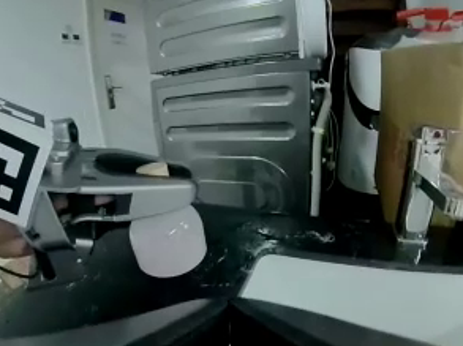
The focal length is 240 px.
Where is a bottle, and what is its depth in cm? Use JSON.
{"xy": [165, 239], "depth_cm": 22.0}
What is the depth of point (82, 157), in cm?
19.6
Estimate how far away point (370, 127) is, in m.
1.07
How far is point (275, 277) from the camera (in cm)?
28.5
